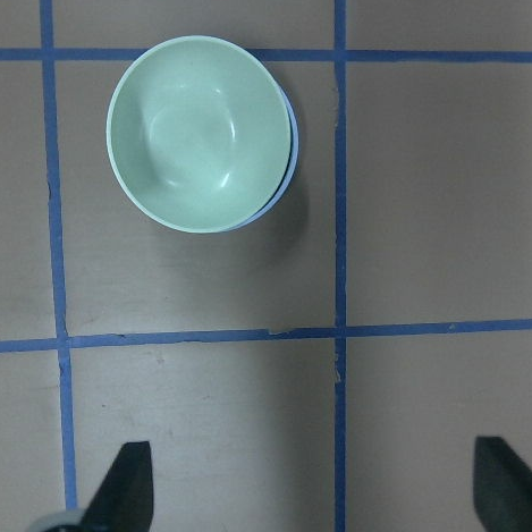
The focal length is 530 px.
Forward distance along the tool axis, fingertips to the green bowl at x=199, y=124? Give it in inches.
11 in.
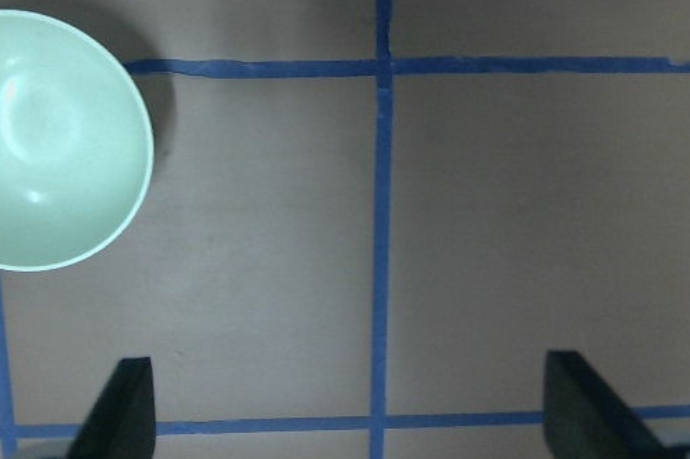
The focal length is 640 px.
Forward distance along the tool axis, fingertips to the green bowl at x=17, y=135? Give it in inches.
8 in.
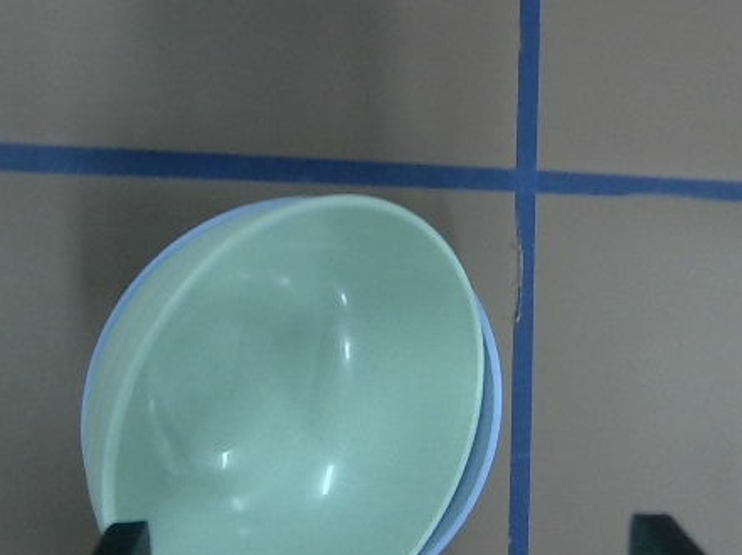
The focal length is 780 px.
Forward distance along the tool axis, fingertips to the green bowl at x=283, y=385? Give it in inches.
5 in.
